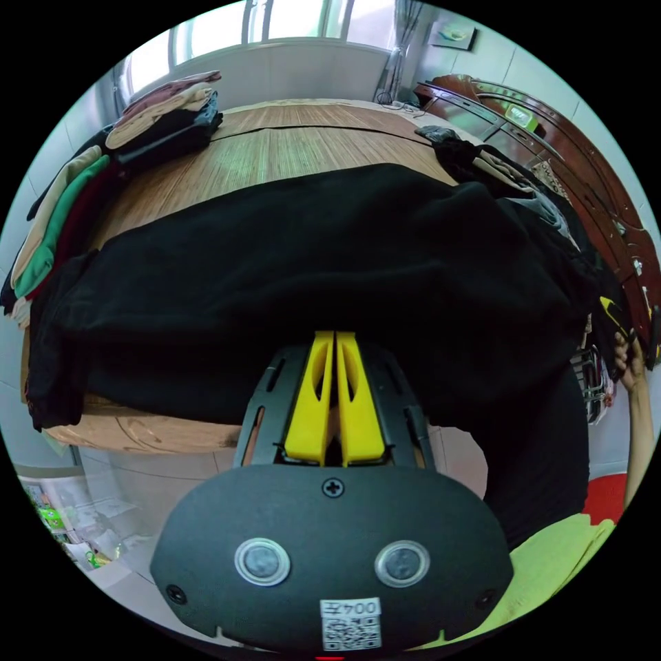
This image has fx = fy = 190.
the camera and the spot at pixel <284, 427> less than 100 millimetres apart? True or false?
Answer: true
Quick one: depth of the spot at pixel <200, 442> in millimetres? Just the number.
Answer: 148
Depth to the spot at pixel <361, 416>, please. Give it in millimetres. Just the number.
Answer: 73
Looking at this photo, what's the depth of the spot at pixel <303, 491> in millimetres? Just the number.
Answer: 43
